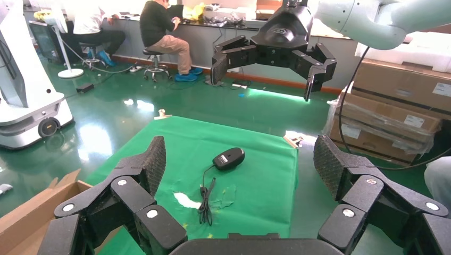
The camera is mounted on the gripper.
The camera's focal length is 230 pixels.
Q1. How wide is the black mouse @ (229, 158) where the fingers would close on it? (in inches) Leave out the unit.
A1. 2.4

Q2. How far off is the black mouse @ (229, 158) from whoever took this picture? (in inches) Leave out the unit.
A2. 29.0

